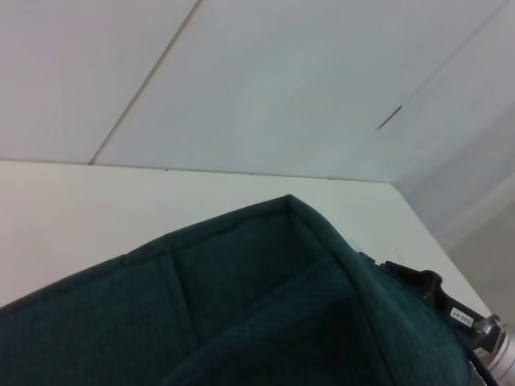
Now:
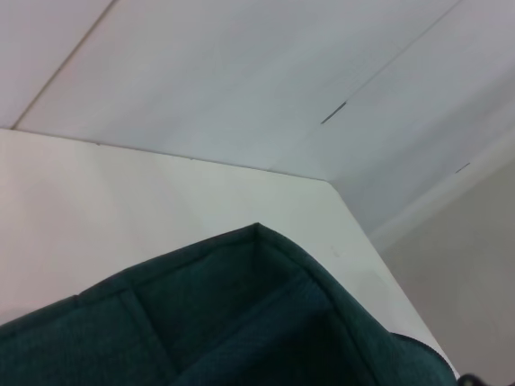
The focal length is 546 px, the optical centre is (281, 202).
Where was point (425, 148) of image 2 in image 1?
[489, 141]
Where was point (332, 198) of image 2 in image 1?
[394, 199]
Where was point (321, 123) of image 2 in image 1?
[377, 129]
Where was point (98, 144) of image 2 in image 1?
[165, 169]
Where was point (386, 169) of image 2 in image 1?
[450, 165]
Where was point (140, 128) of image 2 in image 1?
[202, 151]
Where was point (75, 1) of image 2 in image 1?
[136, 48]
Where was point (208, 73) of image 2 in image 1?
[262, 95]
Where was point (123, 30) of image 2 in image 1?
[181, 67]
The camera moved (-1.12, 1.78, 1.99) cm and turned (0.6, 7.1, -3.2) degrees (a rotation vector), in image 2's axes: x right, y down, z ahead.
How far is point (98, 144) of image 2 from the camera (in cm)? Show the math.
Same point in image 1: (165, 169)
Lens distortion: small
Corrected for the turn = (165, 169) rotated by (-0.6, -7.1, 3.2) degrees = (94, 165)
Disparity in y = 165 - 144 = 21 px
Pixels from centre = 165 - 202 = -37 px
Depth = (focal length × move down - pixels from centre × move ahead) / disparity = (546 × 1.78 - (-37) × 1.99) / 21 = (971.88 - (-73.63)) / 21 = 1045.51 / 21 = 49.8 cm
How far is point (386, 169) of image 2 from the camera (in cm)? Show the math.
Same point in image 1: (450, 165)
Lens distortion: small
Corrected for the turn = (450, 165) rotated by (-0.6, -7.1, 3.2) degrees = (380, 179)
Disparity in y = 179 - 169 = 10 px
Pixels from centre = 179 - 202 = -23 px
Depth = (focal length × move down - pixels from centre × move ahead) / disparity = (546 × 1.78 - (-23) × 1.99) / 10 = (971.88 - (-45.77)) / 10 = 1017.65 / 10 = 101.8 cm
